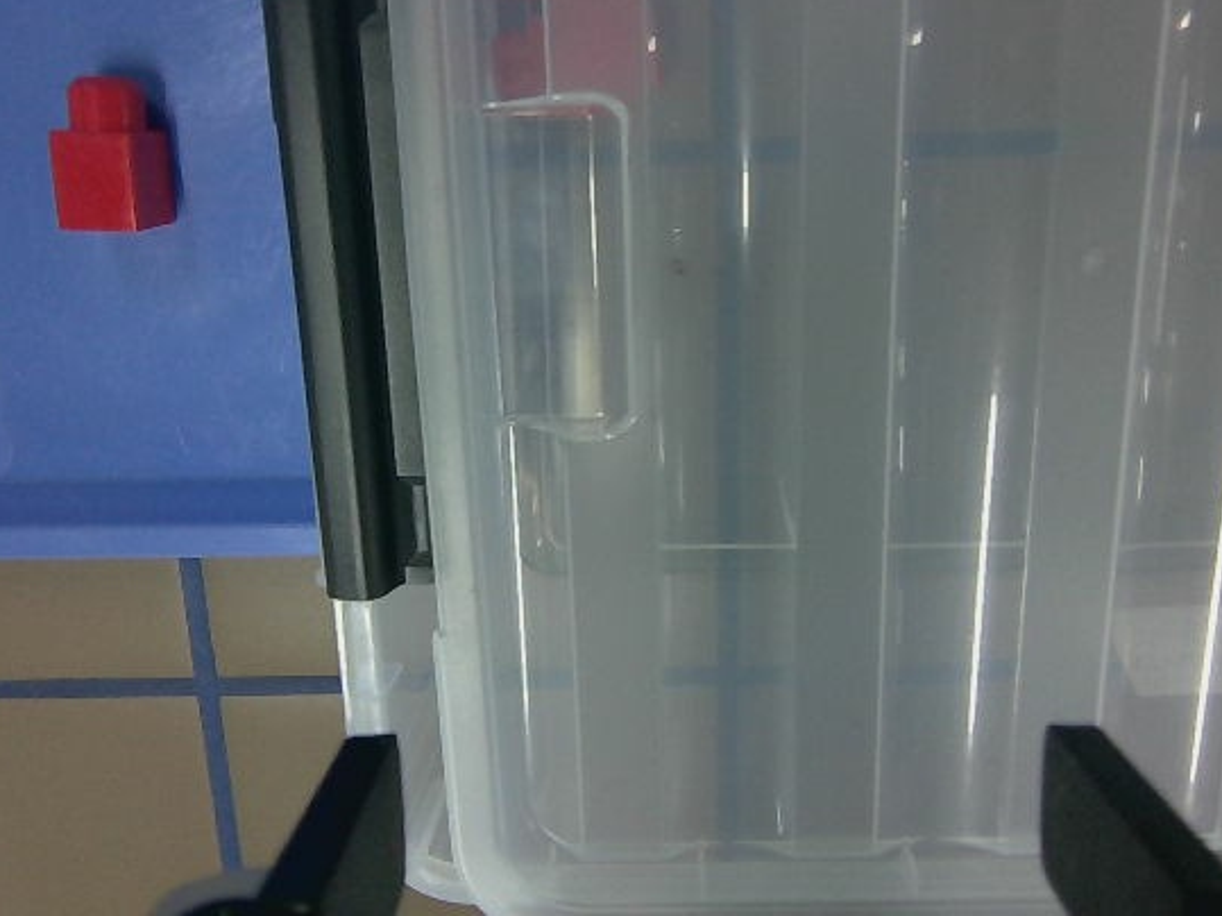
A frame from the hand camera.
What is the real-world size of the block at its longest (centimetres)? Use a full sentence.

Physically, the block is about 5.9 cm in length.

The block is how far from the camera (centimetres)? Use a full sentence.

The estimated depth of the block from the camera is 40.1 cm.

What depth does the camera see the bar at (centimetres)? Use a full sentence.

From the viewpoint of this photo, the bar is 25.5 cm away.

